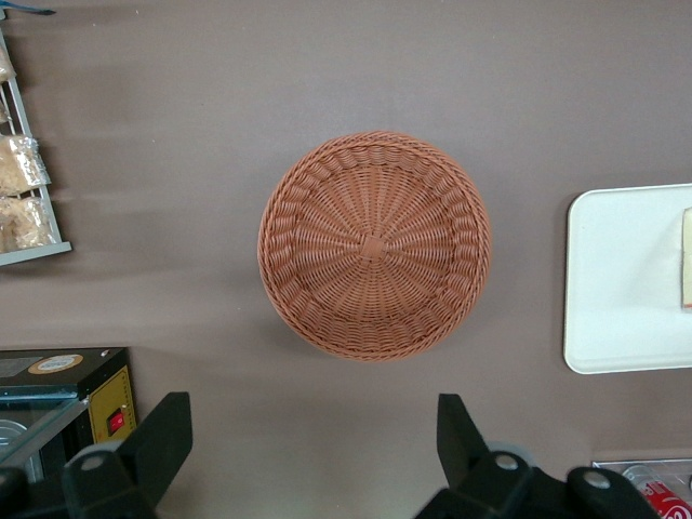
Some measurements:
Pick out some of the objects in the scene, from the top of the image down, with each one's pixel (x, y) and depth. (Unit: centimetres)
- clear plastic food bag: [23, 169], 52.1 cm
- clear plastic food bag: [29, 225], 53.8 cm
- clear plastic food bag: [8, 243], 52.7 cm
- round wicker basket: [373, 245], 56.7 cm
- white rectangular tray: [624, 311], 59.4 cm
- red soda can: [655, 479], 63.7 cm

